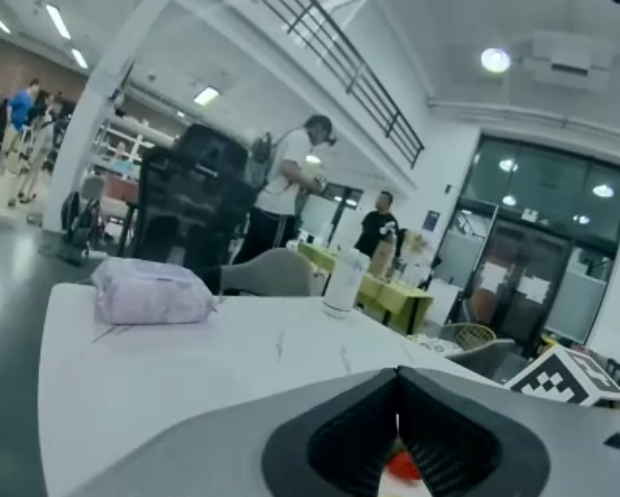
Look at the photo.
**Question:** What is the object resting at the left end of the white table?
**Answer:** A pale purple soft package

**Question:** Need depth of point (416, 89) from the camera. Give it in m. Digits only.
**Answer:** 4.47

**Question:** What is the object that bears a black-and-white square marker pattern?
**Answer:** It is a white box-shaped object with printed markers on its faces.

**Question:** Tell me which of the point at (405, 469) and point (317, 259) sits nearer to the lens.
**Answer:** point at (405, 469)

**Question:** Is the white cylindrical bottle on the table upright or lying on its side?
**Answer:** The white bottle is standing upright.

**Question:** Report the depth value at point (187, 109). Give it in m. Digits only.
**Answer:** 4.16

